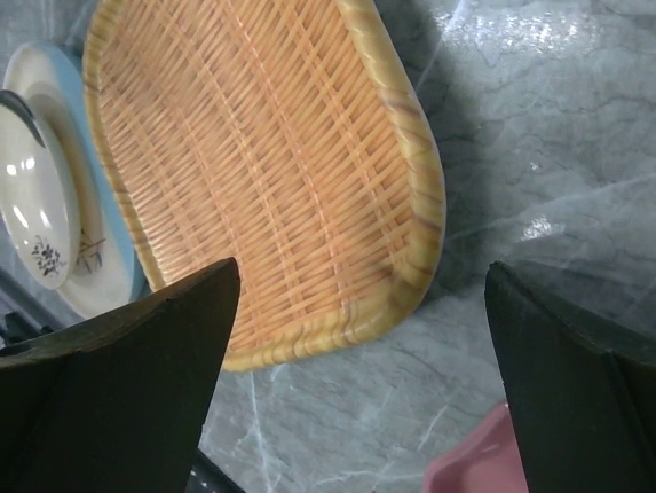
Exercise: find the lateral displacement from the fingertips to the woven bamboo-colour tray seen at [263, 137]. (in centimetres) Roughly is fine. Number only. Use signs: + is right.
-4
quick check: the white plate seen at [39, 205] left or right of the tool tip
left
What is the remaining forward travel for the fingers to reach the white plate seen at [39, 205]? (in centimetres) Roughly is fine. Number only.
16
Determine if the end effector, advanced 10 cm along its pointing direction, would still be short of the woven bamboo-colour tray seen at [263, 137]. Return a boolean.
False
How far would the fingers have to move in a straight line to touch the pink plate seen at [484, 464]? (in centimetres) Roughly is fine. Number only.
9
